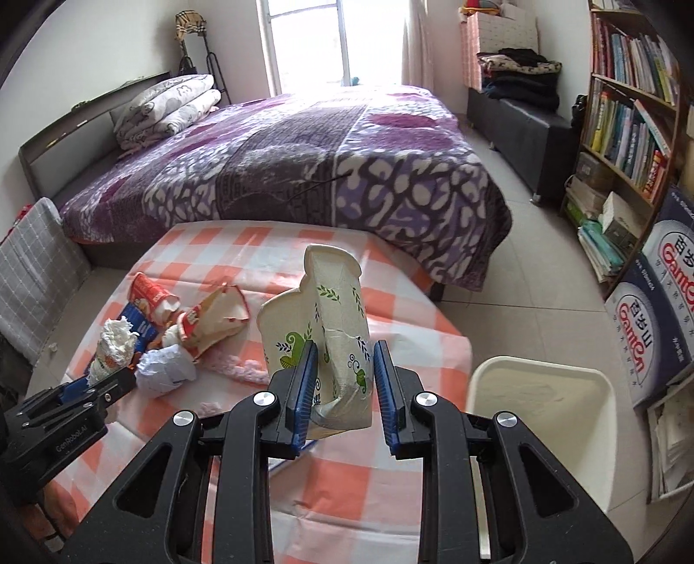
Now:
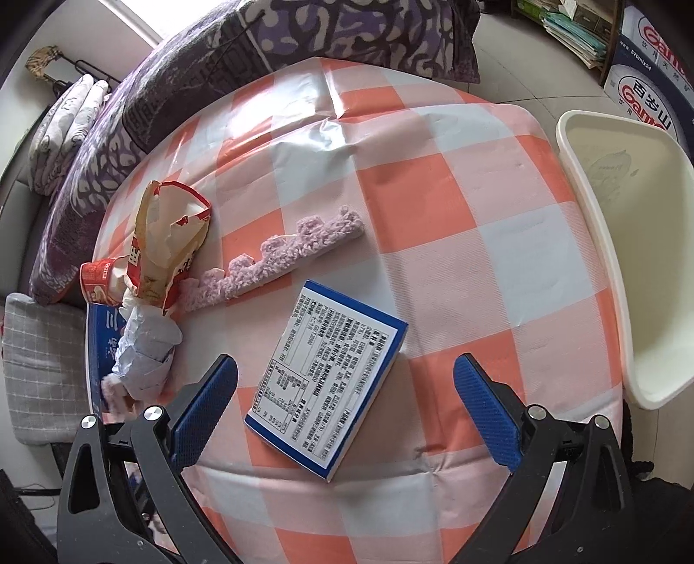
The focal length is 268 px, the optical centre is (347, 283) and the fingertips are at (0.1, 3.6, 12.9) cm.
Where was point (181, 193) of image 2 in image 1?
[236, 294]
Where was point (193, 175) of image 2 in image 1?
[247, 283]
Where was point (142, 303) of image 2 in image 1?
[182, 346]
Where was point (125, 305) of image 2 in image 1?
[167, 336]
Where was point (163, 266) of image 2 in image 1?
[204, 332]
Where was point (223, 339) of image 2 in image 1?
[221, 396]
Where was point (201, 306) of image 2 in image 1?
[218, 372]
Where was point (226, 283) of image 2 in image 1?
[240, 370]
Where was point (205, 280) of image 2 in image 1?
[228, 359]
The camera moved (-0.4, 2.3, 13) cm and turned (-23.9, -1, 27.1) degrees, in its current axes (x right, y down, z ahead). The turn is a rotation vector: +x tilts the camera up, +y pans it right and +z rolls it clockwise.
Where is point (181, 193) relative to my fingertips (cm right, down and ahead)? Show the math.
Same point in image 1: (236, 294)
Lens distortion: too large to triangulate
Depth ≈ 18.6 cm
Right of the camera ≈ -14.1 cm
Down from the camera ≈ -7.7 cm
From the fingertips = (right, down, depth) - fingertips = (-14.1, -7.7, 18.6) - (0.1, 3.6, 12.9) = (-14.2, -11.3, 5.7) cm
Would the fingertips close on that exact spot? no
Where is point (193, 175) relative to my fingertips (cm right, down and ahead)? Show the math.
Same point in image 1: (247, 283)
Lens distortion: too large to triangulate
Depth ≈ 21.1 cm
Right of the camera ≈ -14.8 cm
Down from the camera ≈ -10.4 cm
From the fingertips = (right, down, depth) - fingertips = (-14.8, -10.4, 21.1) - (0.1, 3.6, 12.9) = (-14.9, -14.0, 8.2) cm
Would the fingertips close on that exact spot? no
